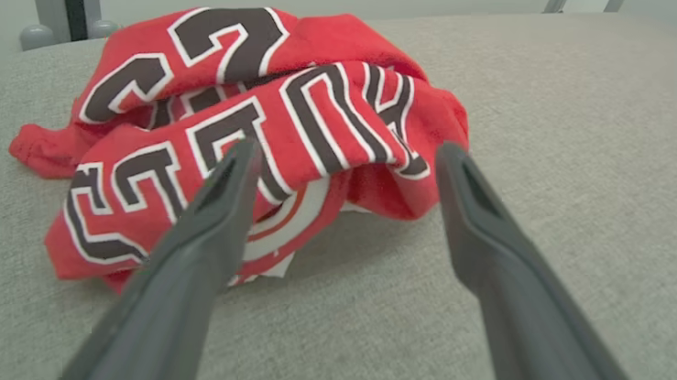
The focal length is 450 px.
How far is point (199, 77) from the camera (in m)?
0.166
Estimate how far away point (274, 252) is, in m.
0.167
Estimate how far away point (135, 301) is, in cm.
6.6
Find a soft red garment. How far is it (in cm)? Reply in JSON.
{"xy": [214, 77], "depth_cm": 16.6}
